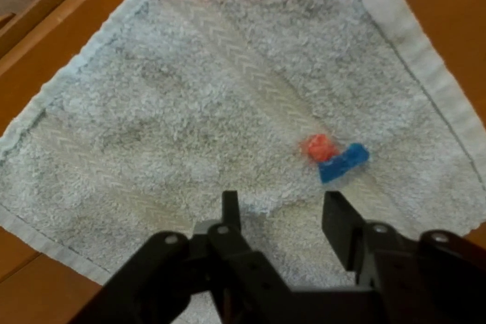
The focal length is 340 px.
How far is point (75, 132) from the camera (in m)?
0.172
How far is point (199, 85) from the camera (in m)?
0.166
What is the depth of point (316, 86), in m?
0.171
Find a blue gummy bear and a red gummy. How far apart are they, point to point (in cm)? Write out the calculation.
Blue gummy bear: at (333, 168), depth: about 18.8 cm
Red gummy: at (317, 146), depth: about 18.5 cm
Offset across the image: about 1.5 cm
Depth offset = 18.8 - 18.5 = 0.3 cm
Straight-line distance = sqrt(offset across the image^2 + depth offset^2) = sqrt(1.5^2 + 0.3^2) = 1.5 cm
